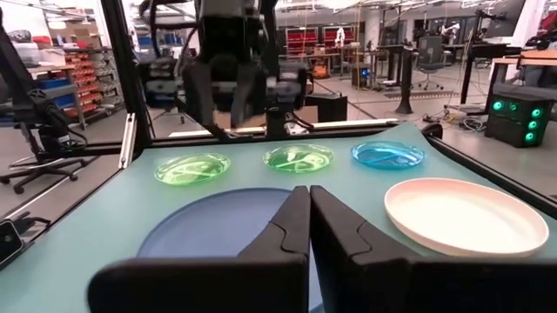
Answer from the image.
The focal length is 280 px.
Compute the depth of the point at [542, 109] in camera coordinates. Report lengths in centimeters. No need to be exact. 257
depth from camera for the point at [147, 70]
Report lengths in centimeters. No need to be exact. 29
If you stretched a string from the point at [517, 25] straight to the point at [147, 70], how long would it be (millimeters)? 4116
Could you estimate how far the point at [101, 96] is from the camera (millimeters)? 4213
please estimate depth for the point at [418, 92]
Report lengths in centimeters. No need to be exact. 441
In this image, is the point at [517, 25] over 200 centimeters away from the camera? Yep.
